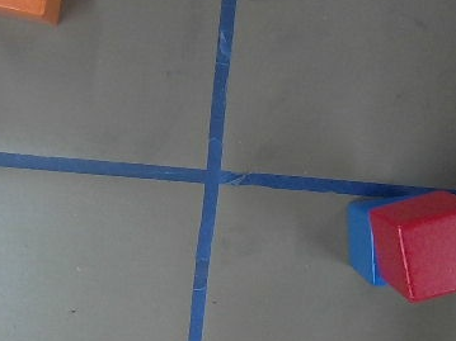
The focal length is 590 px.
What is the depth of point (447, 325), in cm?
45.2
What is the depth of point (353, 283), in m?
0.442
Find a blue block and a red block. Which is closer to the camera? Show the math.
Blue block: at (361, 235), depth ≈ 40.3 cm
Red block: at (428, 236), depth ≈ 33.6 cm
Comparison: 33.6 < 40.3
Answer: red block
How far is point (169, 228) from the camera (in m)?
0.428
